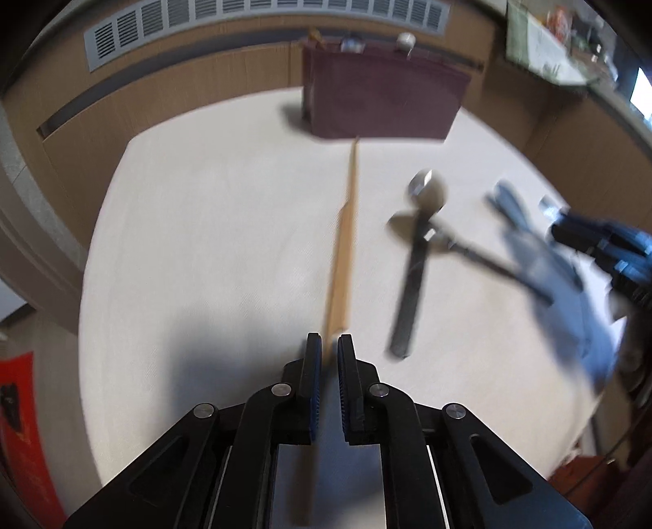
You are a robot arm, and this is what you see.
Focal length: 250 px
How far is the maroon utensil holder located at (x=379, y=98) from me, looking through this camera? 8.0 in
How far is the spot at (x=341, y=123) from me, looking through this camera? 8.8 in
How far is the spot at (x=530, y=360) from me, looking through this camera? 5.2 in
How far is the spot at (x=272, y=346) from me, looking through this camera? 5.3 in
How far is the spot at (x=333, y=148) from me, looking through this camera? 9.4 in
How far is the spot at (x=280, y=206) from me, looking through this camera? 7.4 in
